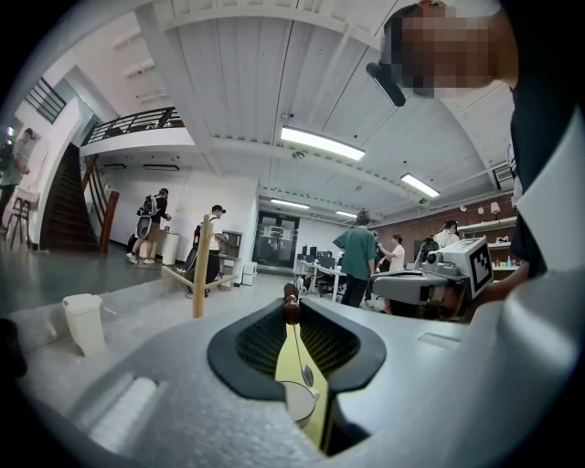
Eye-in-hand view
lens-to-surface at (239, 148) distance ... 235 centimeters
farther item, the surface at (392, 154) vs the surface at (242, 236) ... The surface at (242, 236)
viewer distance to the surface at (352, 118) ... 161 centimeters
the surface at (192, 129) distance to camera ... 172 centimeters
